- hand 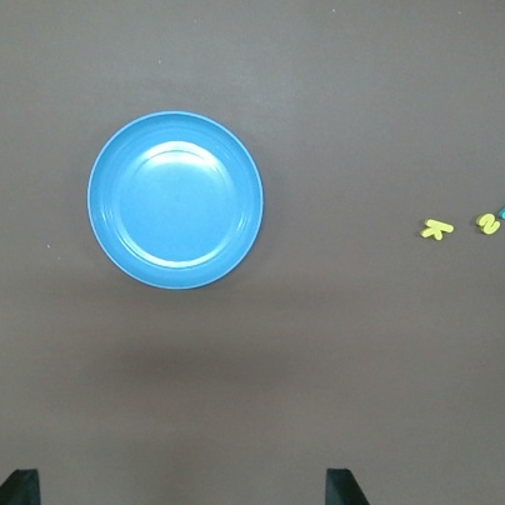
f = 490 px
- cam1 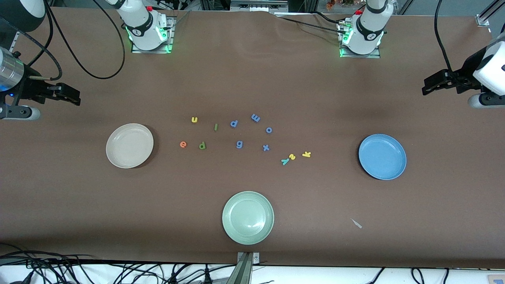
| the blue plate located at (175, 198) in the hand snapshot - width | 19.7cm |
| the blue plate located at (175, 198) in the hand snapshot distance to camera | 56.0cm |
